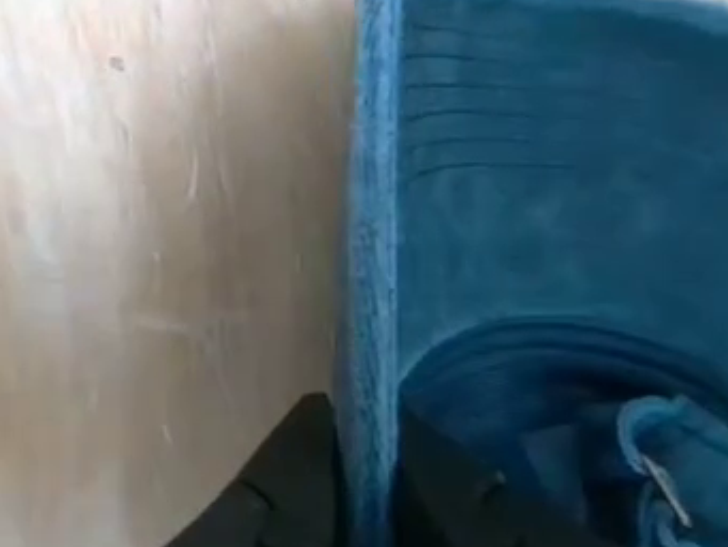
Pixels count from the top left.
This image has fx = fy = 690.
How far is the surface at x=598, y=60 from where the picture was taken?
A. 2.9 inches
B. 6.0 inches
B. 6.0 inches

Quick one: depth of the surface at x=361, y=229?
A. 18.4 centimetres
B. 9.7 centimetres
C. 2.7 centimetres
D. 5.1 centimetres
B. 9.7 centimetres

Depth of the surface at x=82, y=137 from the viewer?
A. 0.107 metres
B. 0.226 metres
A. 0.107 metres

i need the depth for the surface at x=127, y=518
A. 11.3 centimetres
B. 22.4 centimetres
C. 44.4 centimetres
A. 11.3 centimetres

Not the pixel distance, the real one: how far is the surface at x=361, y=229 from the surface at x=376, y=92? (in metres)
0.022 metres

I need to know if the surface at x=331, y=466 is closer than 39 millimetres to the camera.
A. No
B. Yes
A. No

